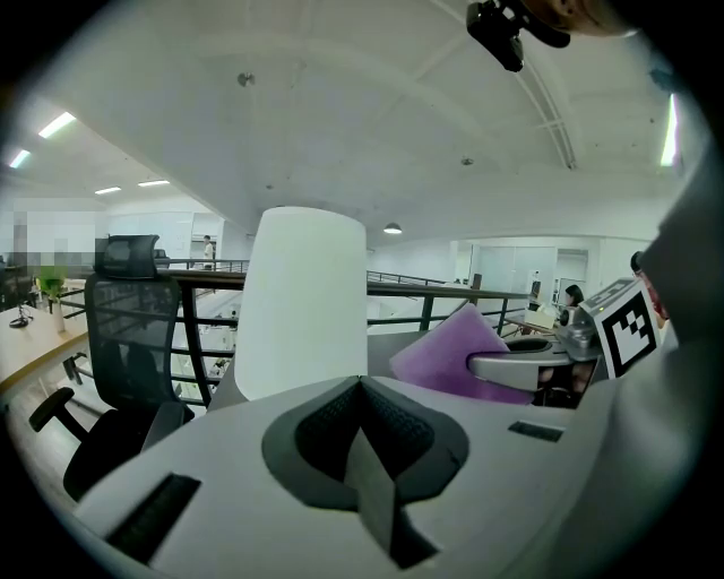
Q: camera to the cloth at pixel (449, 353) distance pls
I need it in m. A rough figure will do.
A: 0.2
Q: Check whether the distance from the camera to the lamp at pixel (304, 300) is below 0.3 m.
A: yes
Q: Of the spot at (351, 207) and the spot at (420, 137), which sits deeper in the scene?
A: spot at (351, 207)
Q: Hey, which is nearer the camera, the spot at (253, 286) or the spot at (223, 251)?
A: spot at (253, 286)
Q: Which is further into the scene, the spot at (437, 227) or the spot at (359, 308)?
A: spot at (437, 227)
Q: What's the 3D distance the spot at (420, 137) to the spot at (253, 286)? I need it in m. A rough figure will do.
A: 3.6
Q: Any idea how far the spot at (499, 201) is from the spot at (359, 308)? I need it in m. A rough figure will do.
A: 4.4
